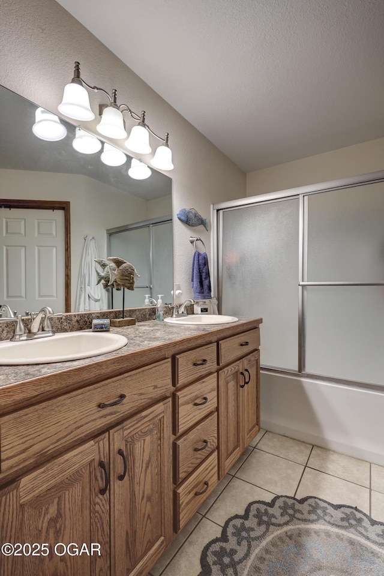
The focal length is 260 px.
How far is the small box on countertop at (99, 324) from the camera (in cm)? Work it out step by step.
Opposite edges: (91, 325), (110, 325)
Real span ≈ 8.5 cm
Apparent span = 110 − 91 = 19 px
Depth = focal length × real span ÷ apparent span = 260 × 8.5 ÷ 19 = 116.3 cm
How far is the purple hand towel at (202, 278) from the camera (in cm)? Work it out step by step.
Opposite edges: (197, 250), (202, 299)
Real span ≈ 37.8 cm
Apparent span = √((202 − 197)² + (299 − 250)²) = 49 px
Depth = focal length × real span ÷ apparent span = 260 × 37.8 ÷ 49 = 200.6 cm
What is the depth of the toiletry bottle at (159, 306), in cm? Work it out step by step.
Opposite edges: (159, 295), (159, 321)
Real span ≈ 16.6 cm
Apparent span = 321 − 295 = 26 px
Depth = focal length × real span ÷ apparent span = 260 × 16.6 ÷ 26 = 166.0 cm
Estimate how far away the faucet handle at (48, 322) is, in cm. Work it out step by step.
Opposite edges: (42, 331), (63, 313)
Real span ≈ 11.0 cm
Apparent span = √((63 − 42)² + (331 − 313)²) = 28 px
Depth = focal length × real span ÷ apparent span = 260 × 11.0 ÷ 28 = 102.1 cm
